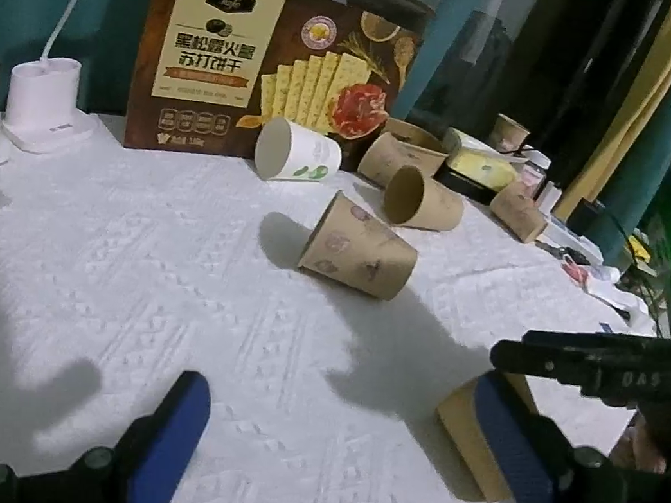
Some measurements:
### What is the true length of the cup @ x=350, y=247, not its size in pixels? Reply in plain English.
I make the cup @ x=350, y=247 about 8.7 centimeters.

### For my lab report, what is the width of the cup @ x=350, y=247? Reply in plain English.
The cup @ x=350, y=247: about 5.8 centimeters.

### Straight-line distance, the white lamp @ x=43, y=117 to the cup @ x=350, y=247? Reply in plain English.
Somewhere around 35.7 centimeters.

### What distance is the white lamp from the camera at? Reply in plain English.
Depth: 31.1 centimeters.

